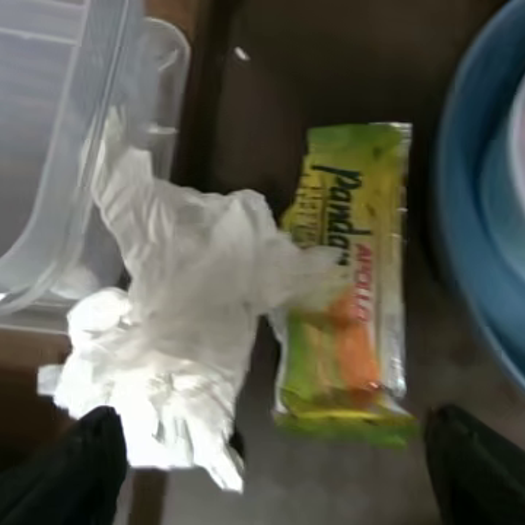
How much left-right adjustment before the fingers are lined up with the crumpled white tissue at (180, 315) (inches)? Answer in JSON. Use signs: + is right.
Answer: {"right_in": -1.2}
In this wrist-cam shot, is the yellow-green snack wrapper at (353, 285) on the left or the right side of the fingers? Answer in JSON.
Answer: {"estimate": "right"}
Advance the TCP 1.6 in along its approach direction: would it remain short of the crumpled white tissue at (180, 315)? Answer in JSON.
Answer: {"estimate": true}
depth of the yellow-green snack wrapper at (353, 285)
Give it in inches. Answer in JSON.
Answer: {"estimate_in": 7.5}
